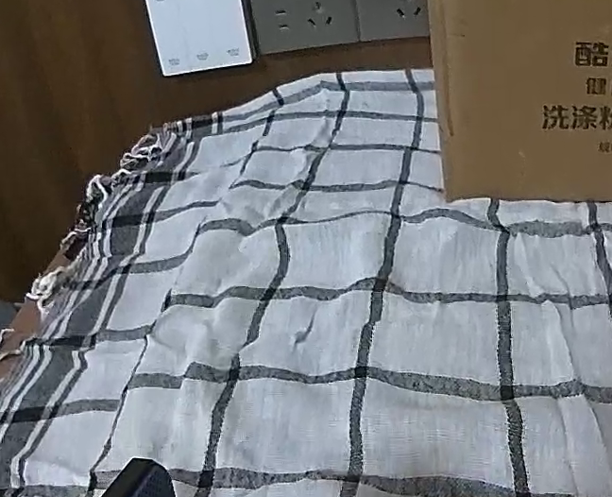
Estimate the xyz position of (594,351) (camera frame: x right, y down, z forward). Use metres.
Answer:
(0.117, 0.041, 0.213)

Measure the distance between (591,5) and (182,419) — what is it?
257mm

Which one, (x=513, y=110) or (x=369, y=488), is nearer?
(x=369, y=488)

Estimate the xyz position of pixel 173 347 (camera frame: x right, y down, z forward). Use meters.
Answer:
(-0.063, 0.045, 0.266)

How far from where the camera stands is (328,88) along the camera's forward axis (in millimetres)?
465

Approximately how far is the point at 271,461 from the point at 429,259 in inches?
4.90

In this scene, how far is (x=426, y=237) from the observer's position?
0.28 meters

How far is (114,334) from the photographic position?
12.03 inches

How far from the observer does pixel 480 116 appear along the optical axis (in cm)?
27.5

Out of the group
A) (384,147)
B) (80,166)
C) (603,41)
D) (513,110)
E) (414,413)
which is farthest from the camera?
(80,166)

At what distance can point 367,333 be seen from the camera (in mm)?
249

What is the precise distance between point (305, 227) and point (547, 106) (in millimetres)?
138

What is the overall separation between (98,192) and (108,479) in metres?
0.27

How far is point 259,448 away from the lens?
0.696ft

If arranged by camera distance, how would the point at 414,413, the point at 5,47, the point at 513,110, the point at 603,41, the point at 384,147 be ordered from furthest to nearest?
the point at 5,47
the point at 384,147
the point at 513,110
the point at 603,41
the point at 414,413

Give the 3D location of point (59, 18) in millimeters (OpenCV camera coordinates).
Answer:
(-242, -219, 490)

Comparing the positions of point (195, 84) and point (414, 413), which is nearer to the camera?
point (414, 413)

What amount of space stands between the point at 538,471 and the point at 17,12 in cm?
57.7

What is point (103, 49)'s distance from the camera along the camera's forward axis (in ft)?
1.65

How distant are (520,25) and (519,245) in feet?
0.35

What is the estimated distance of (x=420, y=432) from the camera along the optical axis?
0.20 m

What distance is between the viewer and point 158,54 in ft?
1.60

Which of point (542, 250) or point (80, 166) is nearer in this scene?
point (542, 250)
